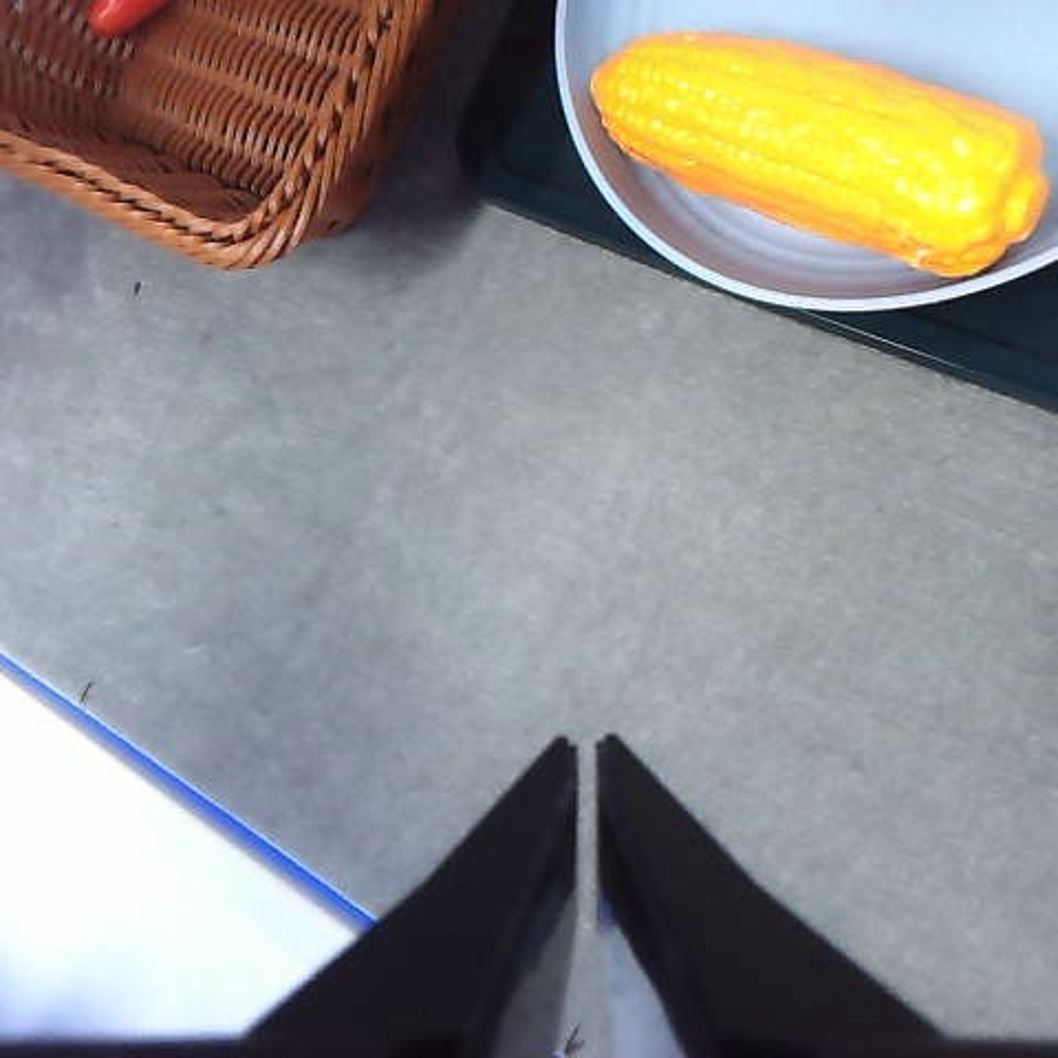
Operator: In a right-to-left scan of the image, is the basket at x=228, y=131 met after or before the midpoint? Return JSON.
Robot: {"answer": "after"}
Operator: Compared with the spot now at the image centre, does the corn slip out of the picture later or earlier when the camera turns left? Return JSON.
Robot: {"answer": "earlier"}
